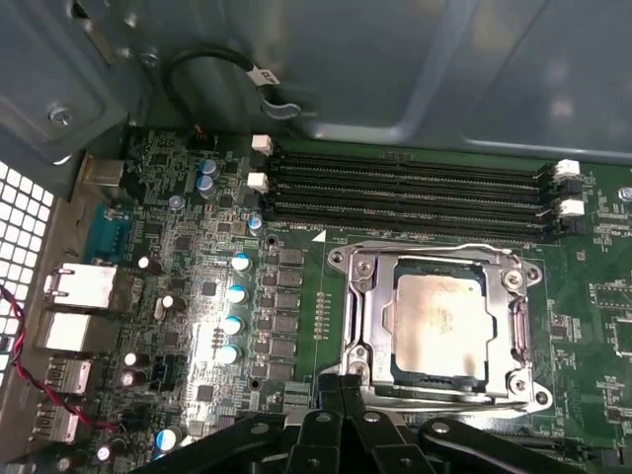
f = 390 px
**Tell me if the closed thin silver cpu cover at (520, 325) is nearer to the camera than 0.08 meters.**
no

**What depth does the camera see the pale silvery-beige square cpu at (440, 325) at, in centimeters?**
approximately 17.2 centimeters

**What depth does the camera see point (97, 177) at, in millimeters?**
approximately 171 millimeters

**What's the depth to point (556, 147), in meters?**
approximately 0.198 meters

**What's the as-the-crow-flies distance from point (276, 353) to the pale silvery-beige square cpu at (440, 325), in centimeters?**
approximately 7.3 centimeters

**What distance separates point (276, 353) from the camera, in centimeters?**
approximately 16.9 centimeters

